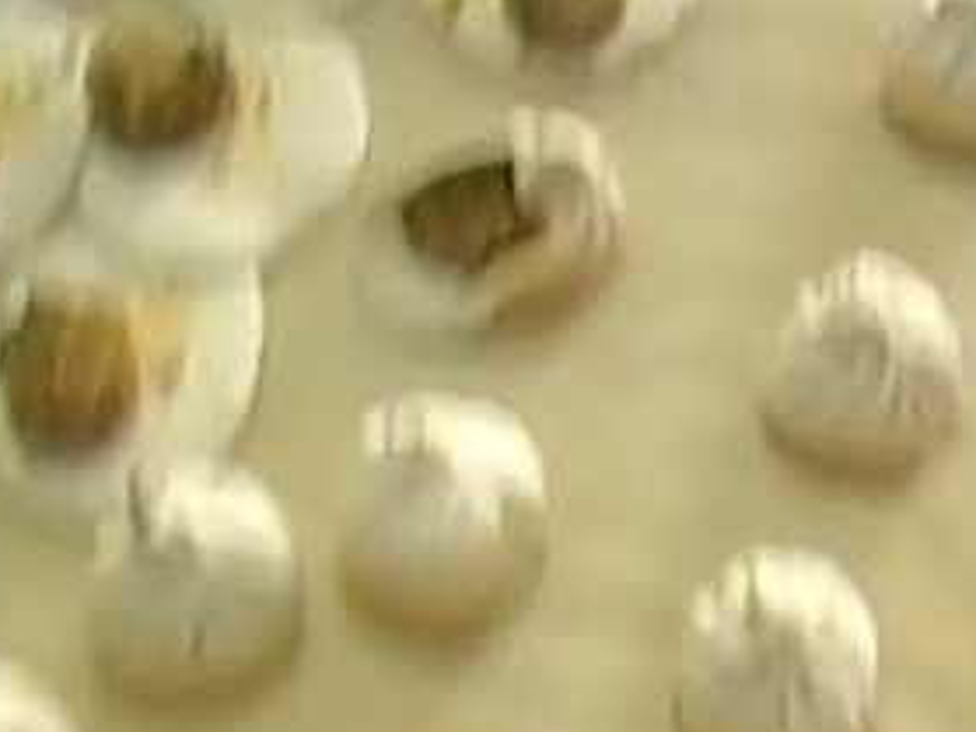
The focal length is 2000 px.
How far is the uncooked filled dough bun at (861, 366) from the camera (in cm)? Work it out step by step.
Endpoints: (868, 250), (868, 482)
Real span ≈ 6.7 cm
Apparent span = 482 − 250 = 232 px
Depth = focal length × real span ÷ apparent span = 2000 × 6.7 ÷ 232 = 57.8 cm
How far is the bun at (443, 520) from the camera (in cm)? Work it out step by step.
Endpoints: (441, 393), (441, 647)
Real span ≈ 7.0 cm
Apparent span = 647 − 393 = 254 px
Depth = focal length × real span ÷ apparent span = 2000 × 7.0 ÷ 254 = 55.1 cm
